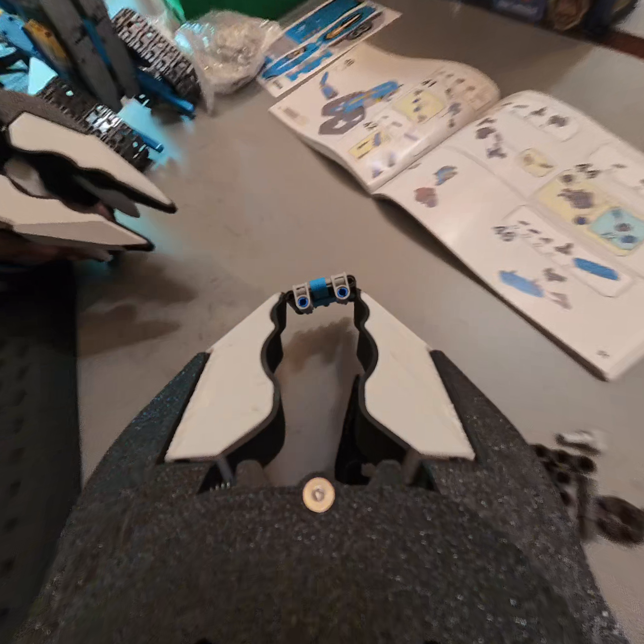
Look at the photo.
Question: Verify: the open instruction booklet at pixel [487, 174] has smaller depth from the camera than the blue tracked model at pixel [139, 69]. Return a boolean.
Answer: true

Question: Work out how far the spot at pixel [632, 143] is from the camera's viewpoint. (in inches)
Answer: 6.9

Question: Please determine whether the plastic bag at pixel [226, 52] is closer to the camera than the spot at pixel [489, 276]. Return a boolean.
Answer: false

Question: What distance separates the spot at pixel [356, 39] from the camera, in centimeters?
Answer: 30.8

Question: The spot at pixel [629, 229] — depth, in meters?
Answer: 0.154

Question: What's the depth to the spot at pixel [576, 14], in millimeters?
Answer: 213

